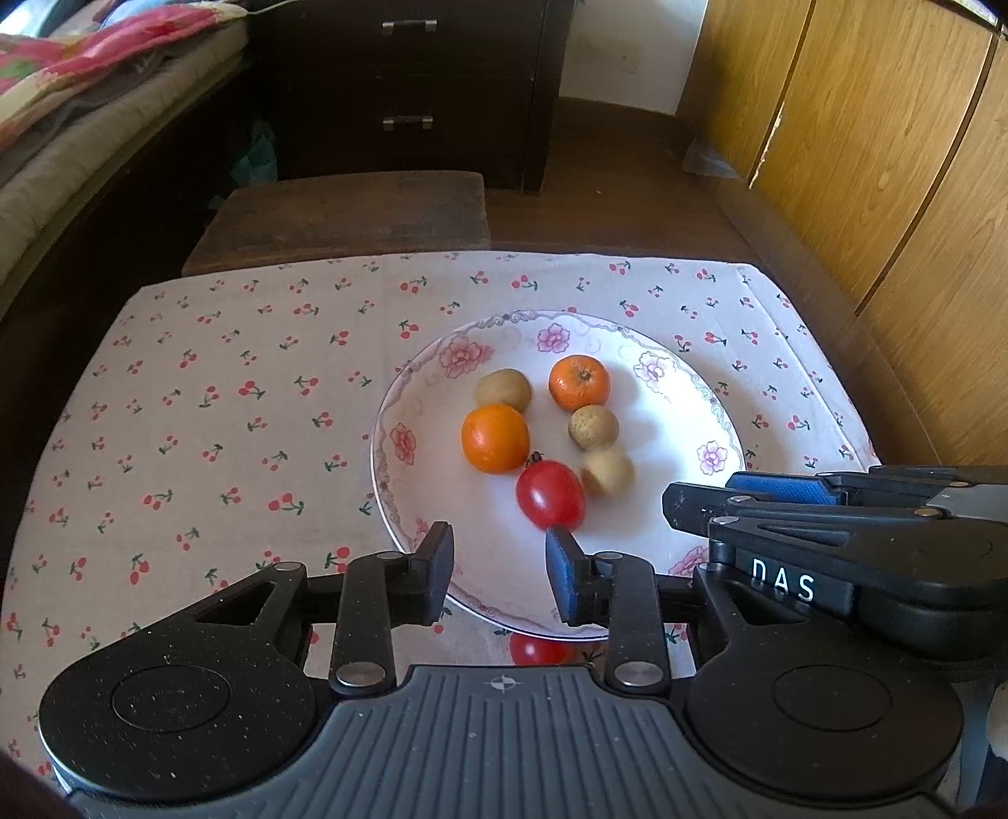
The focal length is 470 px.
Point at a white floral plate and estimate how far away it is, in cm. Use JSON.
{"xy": [677, 433], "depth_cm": 25.6}
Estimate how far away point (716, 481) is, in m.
0.23
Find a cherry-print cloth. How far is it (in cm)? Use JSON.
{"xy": [208, 450], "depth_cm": 23.7}
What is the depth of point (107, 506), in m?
0.20
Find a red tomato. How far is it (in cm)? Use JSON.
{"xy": [547, 490], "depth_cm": 20.6}
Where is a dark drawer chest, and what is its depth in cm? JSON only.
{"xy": [379, 84], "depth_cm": 66.7}
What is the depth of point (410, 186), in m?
0.42
